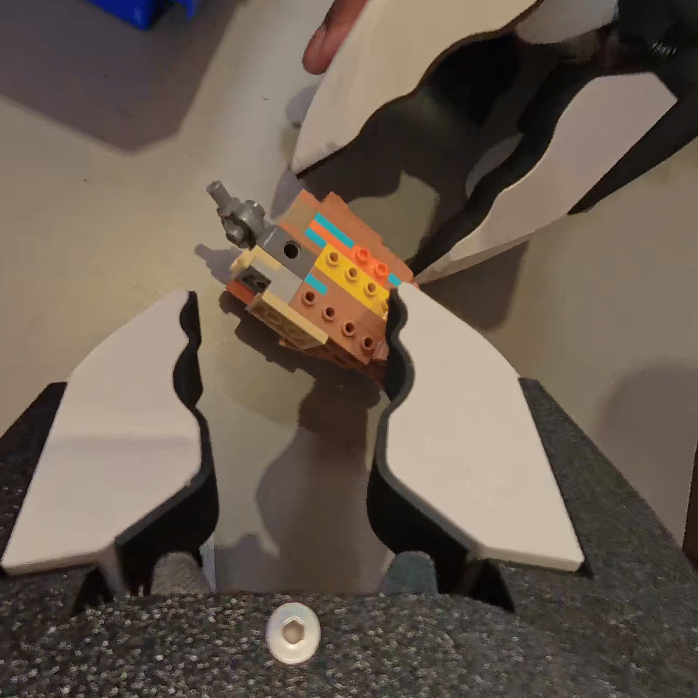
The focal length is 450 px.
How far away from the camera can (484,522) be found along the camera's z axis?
0.227 ft

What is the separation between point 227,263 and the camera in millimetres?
162

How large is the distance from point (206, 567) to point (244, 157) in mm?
147

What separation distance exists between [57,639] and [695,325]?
0.982 feet

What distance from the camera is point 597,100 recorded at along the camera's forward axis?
5.44 inches

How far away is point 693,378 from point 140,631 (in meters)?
0.281

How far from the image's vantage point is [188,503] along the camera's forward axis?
0.224 ft

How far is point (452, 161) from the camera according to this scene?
0.208 meters

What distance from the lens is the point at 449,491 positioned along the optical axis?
0.239ft

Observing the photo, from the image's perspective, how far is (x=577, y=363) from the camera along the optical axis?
0.735ft

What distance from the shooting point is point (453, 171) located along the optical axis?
20.7 centimetres

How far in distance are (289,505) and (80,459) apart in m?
0.102

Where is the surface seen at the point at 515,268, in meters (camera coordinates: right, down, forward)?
(0.074, -0.037, 0.215)

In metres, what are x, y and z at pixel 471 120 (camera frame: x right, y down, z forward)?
(0.055, -0.107, 0.214)

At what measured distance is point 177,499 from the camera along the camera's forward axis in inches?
2.64

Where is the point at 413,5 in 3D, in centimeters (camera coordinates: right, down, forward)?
(1.6, -9.1, 11.7)
